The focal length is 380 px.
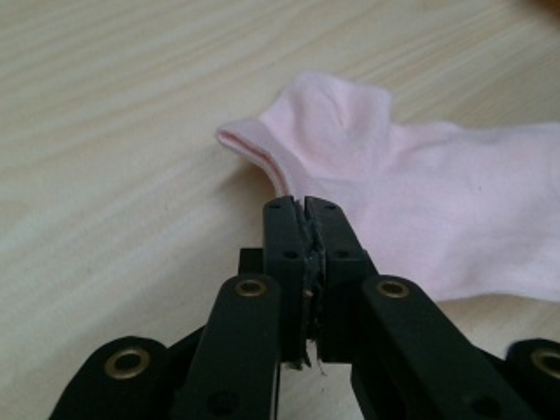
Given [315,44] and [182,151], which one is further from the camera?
[315,44]

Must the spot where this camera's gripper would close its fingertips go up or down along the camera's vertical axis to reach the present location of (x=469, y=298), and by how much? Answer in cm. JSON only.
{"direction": "down", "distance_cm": 2.4}

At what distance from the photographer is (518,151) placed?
0.146 m

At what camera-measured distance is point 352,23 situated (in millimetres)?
185

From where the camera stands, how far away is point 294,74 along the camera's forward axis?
0.545 ft

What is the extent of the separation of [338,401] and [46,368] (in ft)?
0.287

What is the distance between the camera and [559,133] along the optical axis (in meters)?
0.154

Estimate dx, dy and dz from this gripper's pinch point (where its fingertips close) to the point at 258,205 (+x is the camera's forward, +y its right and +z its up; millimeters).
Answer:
(25, -14, 8)

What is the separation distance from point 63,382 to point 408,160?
0.135m

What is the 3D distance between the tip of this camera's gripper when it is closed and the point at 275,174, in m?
0.021

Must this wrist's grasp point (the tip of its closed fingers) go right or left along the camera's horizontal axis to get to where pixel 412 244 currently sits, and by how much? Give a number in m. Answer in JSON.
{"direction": "right", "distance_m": 0.035}

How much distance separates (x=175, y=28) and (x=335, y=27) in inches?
2.94

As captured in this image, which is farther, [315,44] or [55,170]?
[315,44]

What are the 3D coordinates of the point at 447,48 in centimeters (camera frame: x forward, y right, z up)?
(18.7, 8.1, 7.9)

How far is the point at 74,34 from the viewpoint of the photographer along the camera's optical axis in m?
0.157

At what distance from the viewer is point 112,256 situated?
0.123 metres

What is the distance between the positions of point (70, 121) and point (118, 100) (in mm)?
19

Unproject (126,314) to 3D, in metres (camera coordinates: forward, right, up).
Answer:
(0.117, -0.048, -0.033)

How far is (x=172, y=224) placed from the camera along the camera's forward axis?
13.0 centimetres

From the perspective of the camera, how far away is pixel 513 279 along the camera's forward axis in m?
0.111

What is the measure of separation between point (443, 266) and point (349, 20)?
0.131 meters

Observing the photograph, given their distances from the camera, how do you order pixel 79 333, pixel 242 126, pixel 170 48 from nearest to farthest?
pixel 79 333 < pixel 242 126 < pixel 170 48

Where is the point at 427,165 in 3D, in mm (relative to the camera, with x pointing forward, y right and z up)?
(139, 53, 16)

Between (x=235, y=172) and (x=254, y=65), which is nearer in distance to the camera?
(x=235, y=172)

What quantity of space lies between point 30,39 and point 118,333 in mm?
128

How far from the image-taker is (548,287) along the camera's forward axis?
0.371 feet

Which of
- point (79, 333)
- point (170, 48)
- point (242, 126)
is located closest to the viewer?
point (79, 333)
